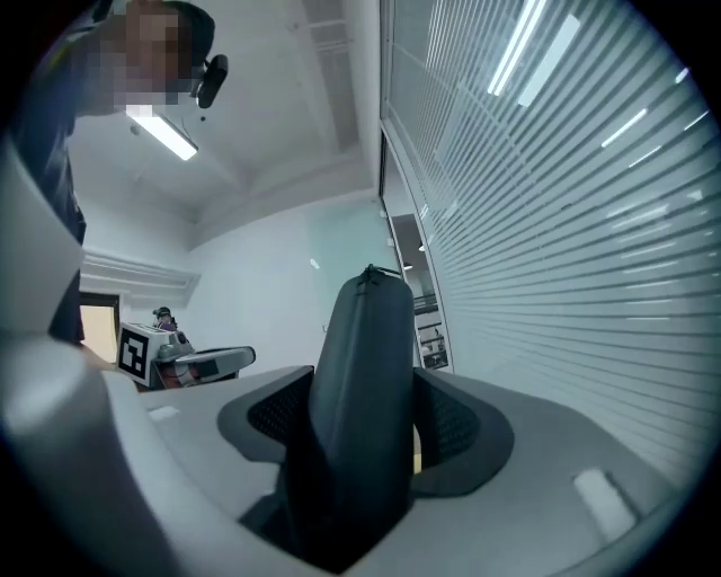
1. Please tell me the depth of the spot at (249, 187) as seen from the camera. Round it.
2.17 metres
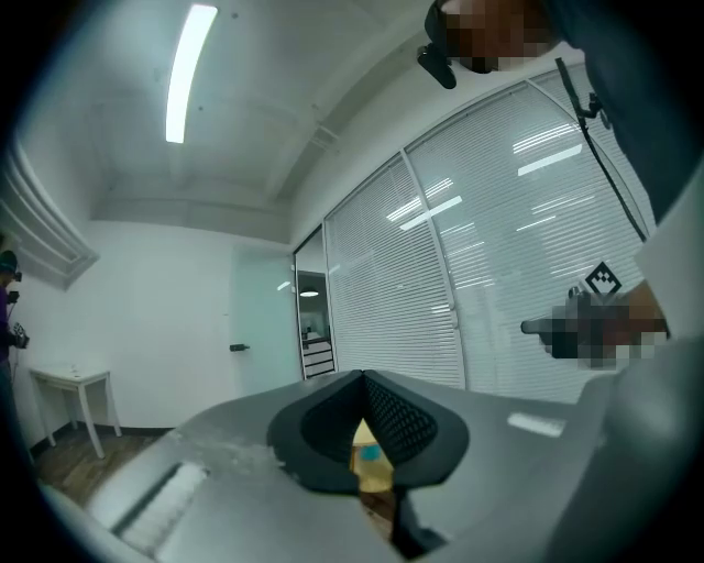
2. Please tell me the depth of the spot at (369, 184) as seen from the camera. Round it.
1.36 metres
